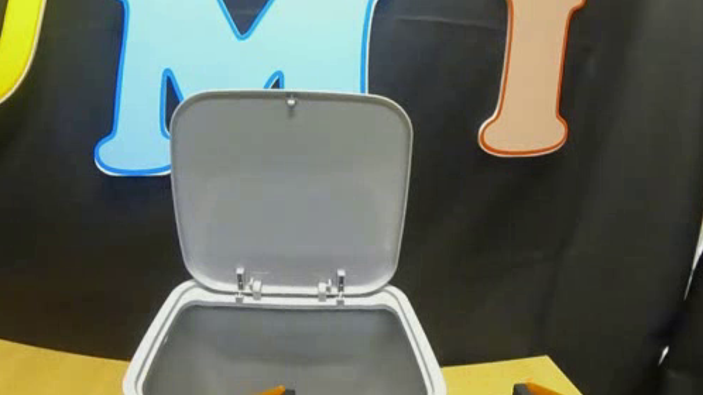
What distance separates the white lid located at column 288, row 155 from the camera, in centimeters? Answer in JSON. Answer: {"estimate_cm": 33.7}
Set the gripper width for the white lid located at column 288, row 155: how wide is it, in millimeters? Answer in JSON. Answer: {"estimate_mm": 191}
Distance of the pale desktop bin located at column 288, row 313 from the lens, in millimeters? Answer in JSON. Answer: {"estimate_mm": 386}
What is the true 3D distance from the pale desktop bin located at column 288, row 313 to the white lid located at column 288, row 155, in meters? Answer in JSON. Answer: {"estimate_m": 0.162}
